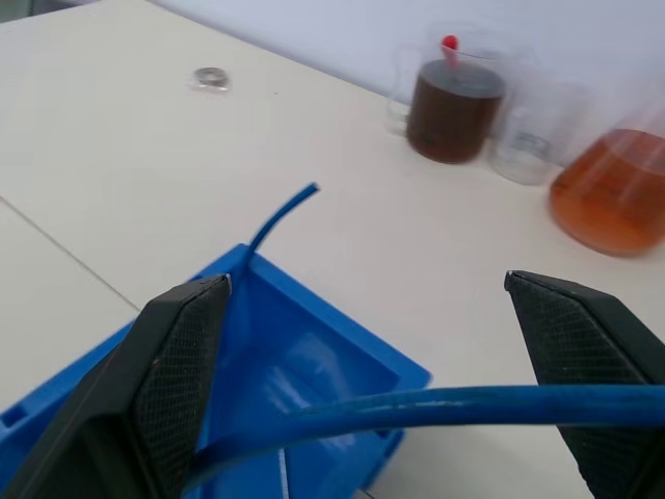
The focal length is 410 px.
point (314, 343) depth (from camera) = 21.8 centimetres
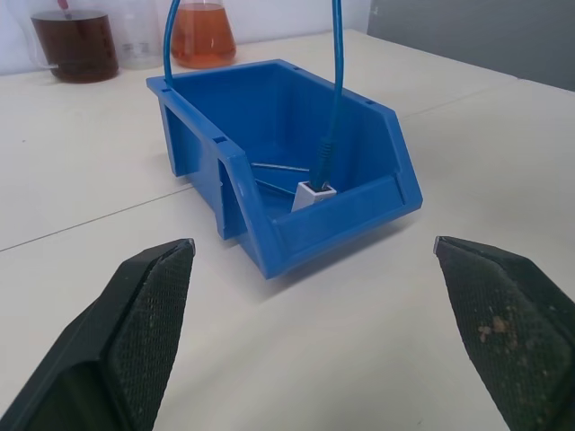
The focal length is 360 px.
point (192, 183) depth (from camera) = 29.2 centimetres
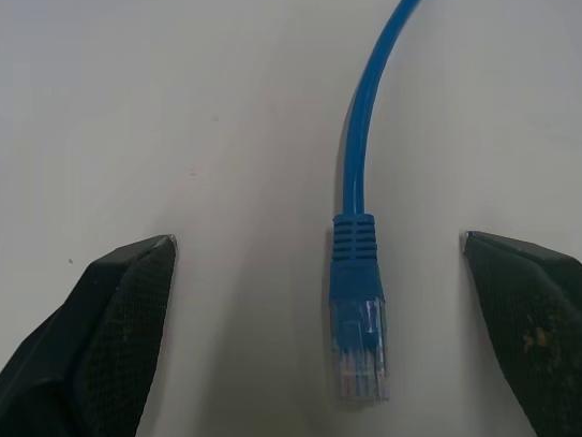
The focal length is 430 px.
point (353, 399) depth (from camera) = 9.3 centimetres
